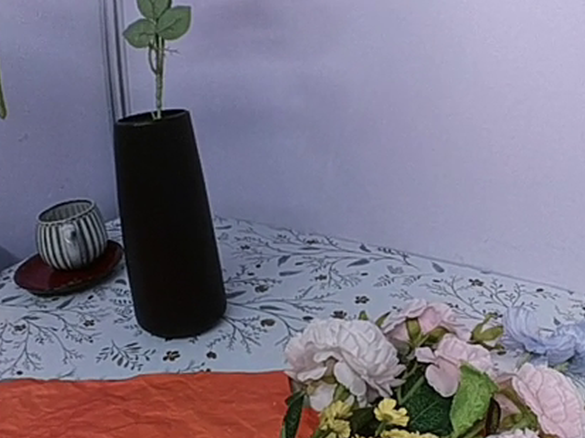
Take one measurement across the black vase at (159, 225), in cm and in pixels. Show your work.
Actual span ~ 8.5 cm
Edge pixels: (123, 232), (211, 217)
Apparent span = sqrt((211 - 123)**2 + (232 - 217)**2) = 89 px
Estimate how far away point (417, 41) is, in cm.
51.7
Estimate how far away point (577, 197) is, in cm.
49.3
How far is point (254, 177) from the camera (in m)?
0.722
